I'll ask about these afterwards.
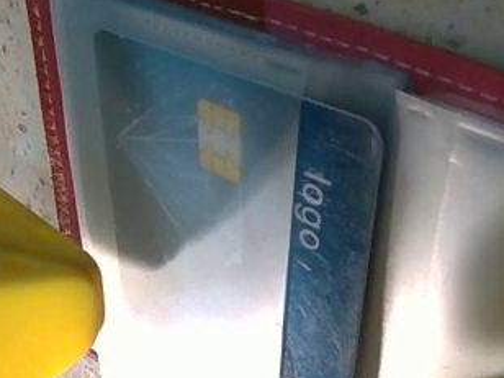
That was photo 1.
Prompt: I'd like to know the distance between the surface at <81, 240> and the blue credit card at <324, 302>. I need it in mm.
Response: 74 mm

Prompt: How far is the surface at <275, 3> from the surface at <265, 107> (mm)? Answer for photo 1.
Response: 15 mm

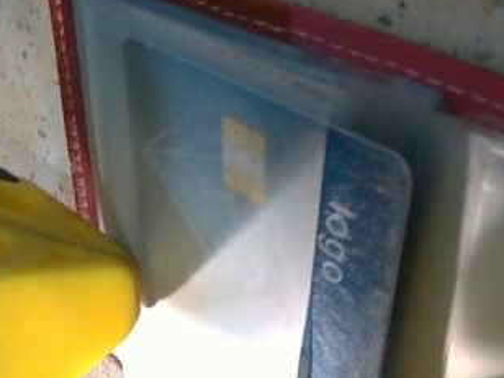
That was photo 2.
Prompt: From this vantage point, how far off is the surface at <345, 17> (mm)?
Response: 80 mm

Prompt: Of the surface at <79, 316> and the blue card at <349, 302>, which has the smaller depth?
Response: the blue card at <349, 302>

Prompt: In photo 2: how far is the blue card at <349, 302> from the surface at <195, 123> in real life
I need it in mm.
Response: 35 mm

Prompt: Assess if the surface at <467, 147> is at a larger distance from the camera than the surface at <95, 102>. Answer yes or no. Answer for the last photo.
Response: no

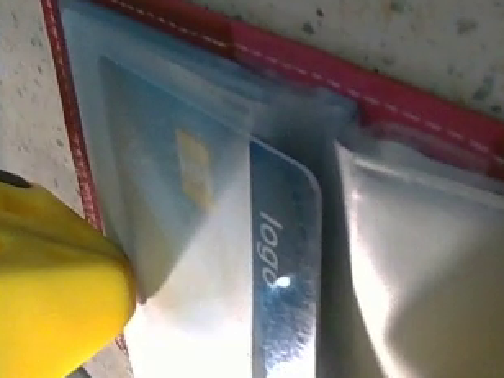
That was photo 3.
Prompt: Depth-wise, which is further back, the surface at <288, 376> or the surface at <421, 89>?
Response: the surface at <288, 376>

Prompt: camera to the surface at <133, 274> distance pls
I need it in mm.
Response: 134 mm

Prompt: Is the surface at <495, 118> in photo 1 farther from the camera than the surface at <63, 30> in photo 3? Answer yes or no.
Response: no

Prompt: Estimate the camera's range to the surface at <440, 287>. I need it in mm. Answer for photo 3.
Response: 70 mm

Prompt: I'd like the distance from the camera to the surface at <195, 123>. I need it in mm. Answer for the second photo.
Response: 96 mm

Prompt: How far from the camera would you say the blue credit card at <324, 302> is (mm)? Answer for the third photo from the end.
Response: 89 mm

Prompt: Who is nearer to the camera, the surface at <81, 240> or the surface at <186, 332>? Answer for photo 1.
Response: the surface at <186, 332>

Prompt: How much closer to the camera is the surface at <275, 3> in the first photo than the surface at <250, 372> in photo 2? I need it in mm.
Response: 20 mm

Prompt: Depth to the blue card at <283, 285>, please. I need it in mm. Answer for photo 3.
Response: 87 mm

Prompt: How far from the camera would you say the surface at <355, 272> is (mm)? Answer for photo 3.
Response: 79 mm

